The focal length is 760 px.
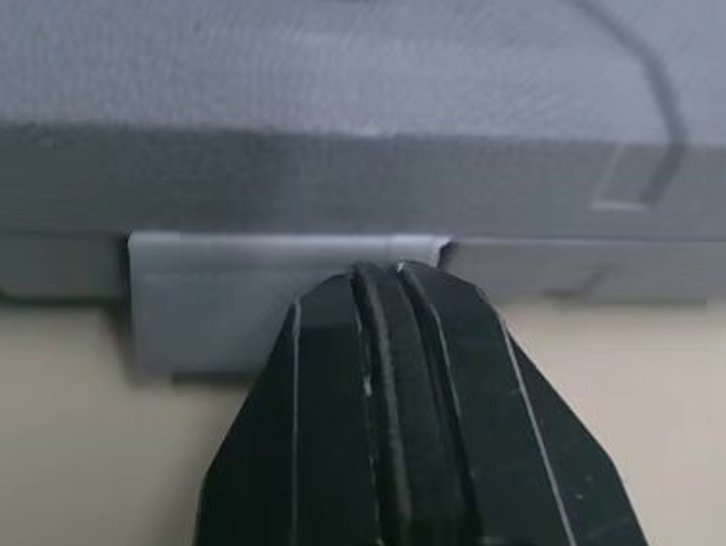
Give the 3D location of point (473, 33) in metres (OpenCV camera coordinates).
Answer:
(0.013, -0.028, 0.088)

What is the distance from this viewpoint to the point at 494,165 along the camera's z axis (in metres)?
0.087

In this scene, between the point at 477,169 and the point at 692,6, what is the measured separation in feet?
0.135

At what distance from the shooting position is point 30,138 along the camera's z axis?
0.247 feet

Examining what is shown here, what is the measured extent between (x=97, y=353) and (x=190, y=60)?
0.042m

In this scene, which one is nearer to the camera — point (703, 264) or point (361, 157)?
point (361, 157)

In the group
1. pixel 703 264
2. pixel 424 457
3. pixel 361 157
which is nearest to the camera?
pixel 424 457

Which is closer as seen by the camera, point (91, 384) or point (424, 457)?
point (424, 457)

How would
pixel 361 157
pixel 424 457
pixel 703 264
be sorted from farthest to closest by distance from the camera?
pixel 703 264 > pixel 361 157 > pixel 424 457

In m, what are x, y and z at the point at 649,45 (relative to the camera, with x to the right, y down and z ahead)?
(0.036, -0.029, 0.094)

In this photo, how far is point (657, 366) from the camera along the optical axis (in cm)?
11.8

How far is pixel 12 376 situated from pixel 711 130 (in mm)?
92

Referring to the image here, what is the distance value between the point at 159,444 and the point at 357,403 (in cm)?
4.1

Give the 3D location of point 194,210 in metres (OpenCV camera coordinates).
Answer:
(-0.019, -0.007, 0.083)

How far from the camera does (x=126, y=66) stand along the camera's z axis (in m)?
0.078

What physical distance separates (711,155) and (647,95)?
0.41 inches

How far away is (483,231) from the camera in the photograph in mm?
94

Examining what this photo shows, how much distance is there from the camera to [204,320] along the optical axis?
91 millimetres

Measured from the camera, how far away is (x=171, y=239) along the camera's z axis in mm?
84

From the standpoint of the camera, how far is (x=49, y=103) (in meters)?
0.075

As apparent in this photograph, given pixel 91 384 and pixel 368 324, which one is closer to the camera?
pixel 368 324

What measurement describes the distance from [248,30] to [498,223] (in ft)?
0.123

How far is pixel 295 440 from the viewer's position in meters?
0.063
